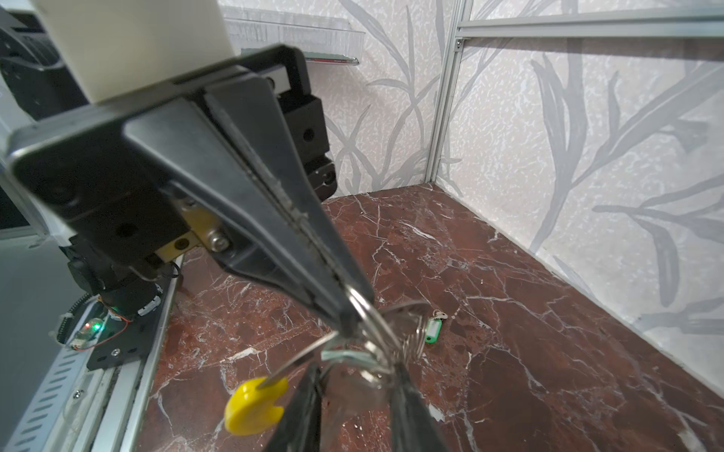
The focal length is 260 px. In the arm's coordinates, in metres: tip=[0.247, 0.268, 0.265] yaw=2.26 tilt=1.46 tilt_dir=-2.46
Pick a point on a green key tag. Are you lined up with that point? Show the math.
Green key tag: at (436, 324)
Going straight down, the gripper lands at: (349, 373)
Error right in the picture ~ 0.146 m
Error up in the picture ~ 0.209 m
Picture right, in the arm's axes = (cos(yaw), sin(yaw)) = (cos(2.26), sin(2.26)) = (-0.636, 0.772)
Picture up, in the arm's axes = (-sin(yaw), cos(yaw)) = (-0.772, -0.636)
Move = error right * picture right + error up * picture up = 0.146 * (-0.636, 0.772) + 0.209 * (-0.772, -0.636) = (-0.254, -0.020) m
Goal = tip + move = (0.247, 0.268) + (-0.254, -0.020) = (-0.007, 0.248) m
Length of the move = sqrt((-0.254)**2 + (-0.020)**2) = 0.255 m
Lined up (within 0.02 m)? 0.255 >= 0.02, so no
